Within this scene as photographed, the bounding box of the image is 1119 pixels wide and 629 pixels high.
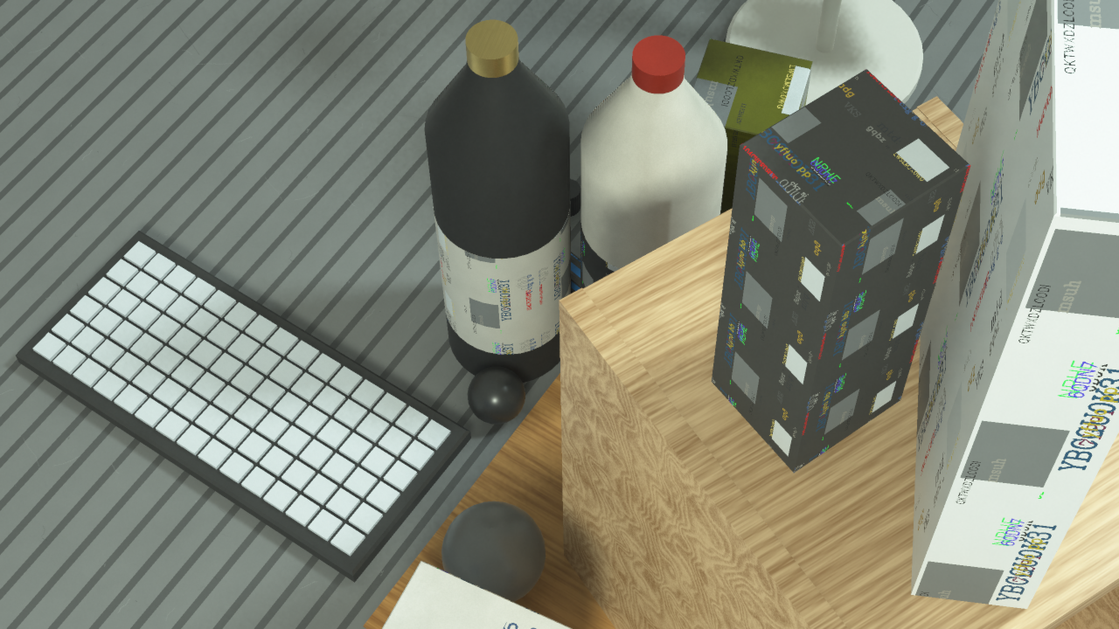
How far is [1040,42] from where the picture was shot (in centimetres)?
64.6

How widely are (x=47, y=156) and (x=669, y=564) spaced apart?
650mm

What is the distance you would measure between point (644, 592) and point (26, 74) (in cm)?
69.2

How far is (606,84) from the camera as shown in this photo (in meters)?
1.405

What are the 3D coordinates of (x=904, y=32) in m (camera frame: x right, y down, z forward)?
(0.272, -0.222, 1.412)

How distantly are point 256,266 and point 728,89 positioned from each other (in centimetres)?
38.1

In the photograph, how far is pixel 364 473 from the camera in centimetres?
120.1

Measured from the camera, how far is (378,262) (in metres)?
1.315

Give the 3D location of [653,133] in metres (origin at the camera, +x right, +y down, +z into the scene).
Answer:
(0.054, -0.104, 1.031)

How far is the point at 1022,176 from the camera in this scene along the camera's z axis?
2.144 feet

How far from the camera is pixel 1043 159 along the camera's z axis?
61.4 cm

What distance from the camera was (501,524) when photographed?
1124 mm

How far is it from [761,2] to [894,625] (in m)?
0.720

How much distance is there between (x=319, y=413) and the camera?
1.227m

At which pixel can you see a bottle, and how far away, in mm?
(501, 207), 1082 mm

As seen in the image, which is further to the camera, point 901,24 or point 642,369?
point 901,24

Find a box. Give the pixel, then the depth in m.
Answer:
(831, 265), 0.725 m

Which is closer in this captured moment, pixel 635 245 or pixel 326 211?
pixel 635 245

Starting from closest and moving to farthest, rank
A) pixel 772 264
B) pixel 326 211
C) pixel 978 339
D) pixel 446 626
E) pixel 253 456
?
pixel 978 339 < pixel 772 264 < pixel 446 626 < pixel 253 456 < pixel 326 211
